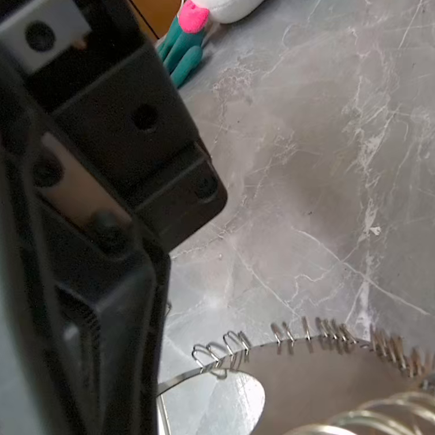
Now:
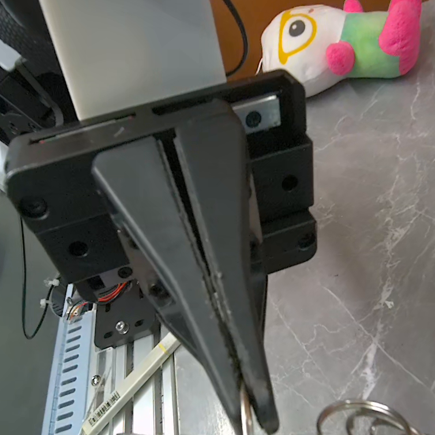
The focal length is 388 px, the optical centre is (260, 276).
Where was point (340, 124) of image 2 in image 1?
[286, 37]
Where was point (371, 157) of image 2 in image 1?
[327, 64]
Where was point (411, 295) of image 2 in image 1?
[399, 213]
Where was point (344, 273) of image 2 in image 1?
[319, 208]
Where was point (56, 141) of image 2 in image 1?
moved
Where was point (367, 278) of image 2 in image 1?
[345, 207]
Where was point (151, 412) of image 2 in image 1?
hidden
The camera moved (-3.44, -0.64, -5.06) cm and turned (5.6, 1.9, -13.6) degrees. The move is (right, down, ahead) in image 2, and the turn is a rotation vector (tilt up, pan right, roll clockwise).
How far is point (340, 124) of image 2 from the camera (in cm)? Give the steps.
In image 1: (286, 37)
Lens distortion: small, but non-square pixels can throw off triangulation
Depth ≈ 45.8 cm
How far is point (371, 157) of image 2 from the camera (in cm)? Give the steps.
In image 1: (327, 64)
Lens distortion: small, but non-square pixels can throw off triangulation
Depth ≈ 41.5 cm
